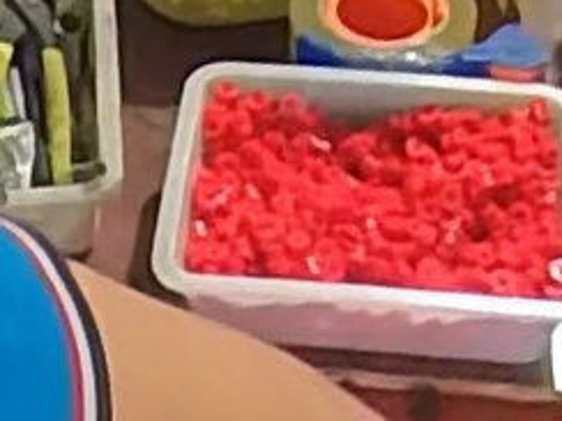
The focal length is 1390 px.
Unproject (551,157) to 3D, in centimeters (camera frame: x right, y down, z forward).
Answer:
(15.8, -3.1, 81.1)

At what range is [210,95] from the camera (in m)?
0.818

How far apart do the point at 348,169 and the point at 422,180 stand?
49 millimetres

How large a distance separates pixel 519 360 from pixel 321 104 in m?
0.193

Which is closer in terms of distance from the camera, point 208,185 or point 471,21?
point 208,185

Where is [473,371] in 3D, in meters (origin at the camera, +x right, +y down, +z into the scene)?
(0.106, 0.088, 0.771)

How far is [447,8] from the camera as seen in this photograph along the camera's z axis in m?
0.873

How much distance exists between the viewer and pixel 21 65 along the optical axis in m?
0.893

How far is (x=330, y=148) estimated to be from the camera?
826 millimetres

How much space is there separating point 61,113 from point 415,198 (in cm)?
22.3

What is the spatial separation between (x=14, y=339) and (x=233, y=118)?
0.570m

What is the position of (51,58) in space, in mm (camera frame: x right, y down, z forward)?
(-143, -95, 860)

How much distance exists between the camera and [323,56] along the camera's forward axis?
32.99 inches

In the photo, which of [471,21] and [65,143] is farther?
[471,21]

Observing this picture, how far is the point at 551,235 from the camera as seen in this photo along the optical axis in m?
0.765

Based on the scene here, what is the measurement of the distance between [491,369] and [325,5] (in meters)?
0.251

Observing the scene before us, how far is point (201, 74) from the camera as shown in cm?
83.6

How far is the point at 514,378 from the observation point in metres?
0.773

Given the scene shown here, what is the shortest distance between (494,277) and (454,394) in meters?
0.073

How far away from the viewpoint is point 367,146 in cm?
82.9
